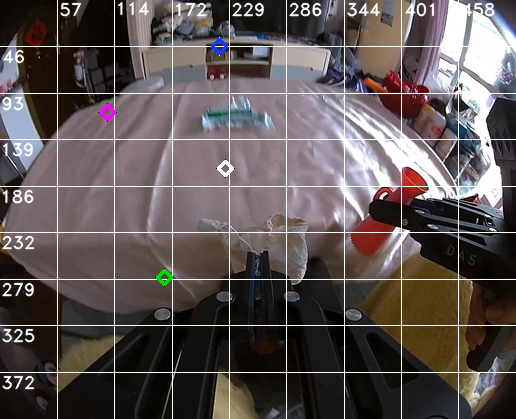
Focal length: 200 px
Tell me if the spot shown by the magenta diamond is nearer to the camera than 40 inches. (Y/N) Y.
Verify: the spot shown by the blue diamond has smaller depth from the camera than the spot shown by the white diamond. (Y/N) N.
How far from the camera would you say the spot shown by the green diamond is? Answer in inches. Around 9.2 inches.
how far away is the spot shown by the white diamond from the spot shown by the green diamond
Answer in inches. Around 6.6 inches.
